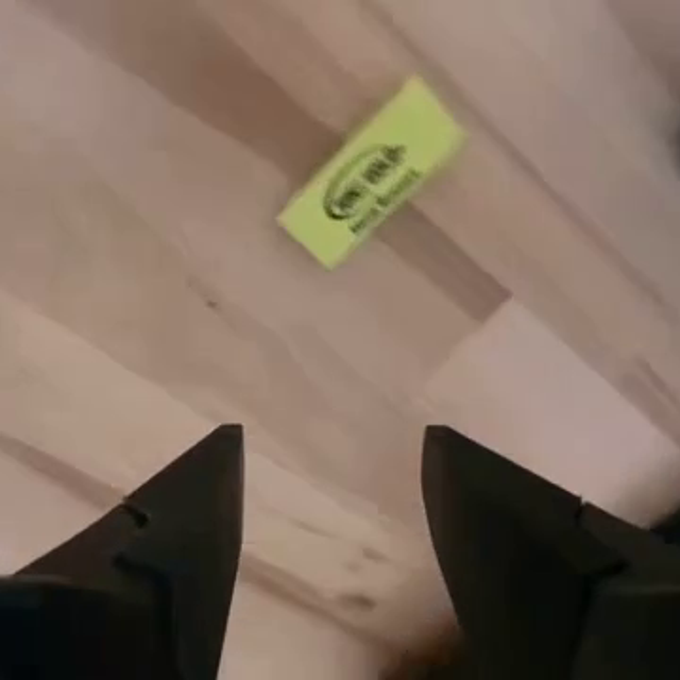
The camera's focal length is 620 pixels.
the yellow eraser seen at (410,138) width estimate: 2.2 cm
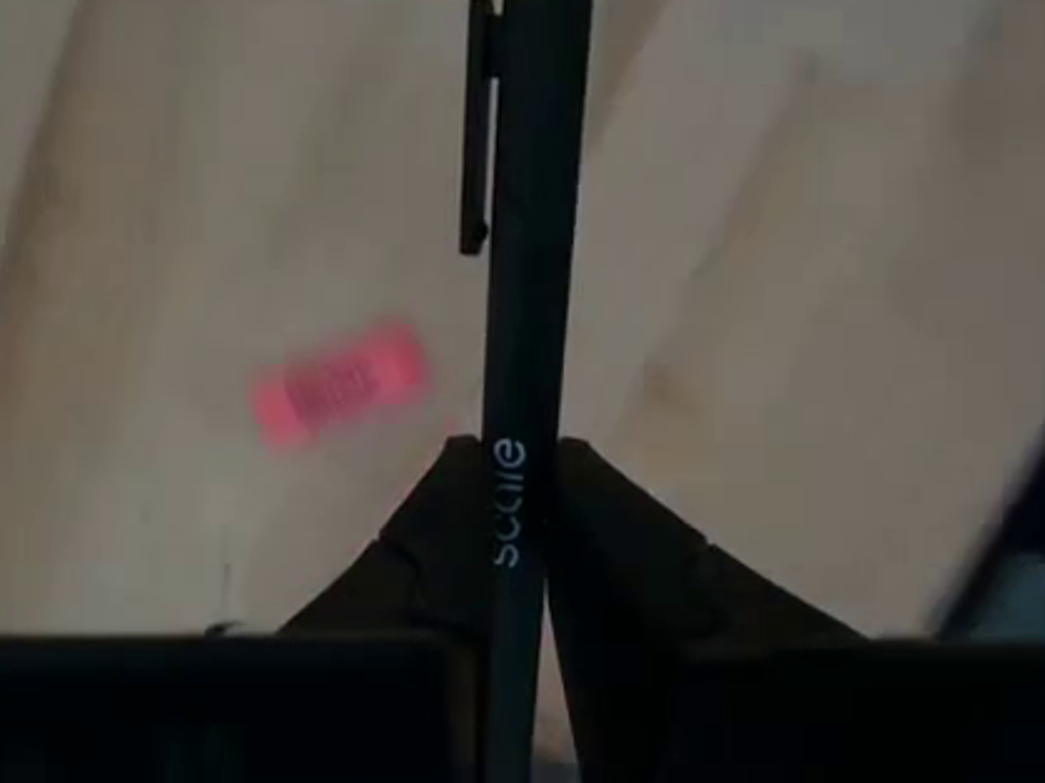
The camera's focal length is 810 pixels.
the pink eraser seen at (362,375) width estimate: 2.1 cm
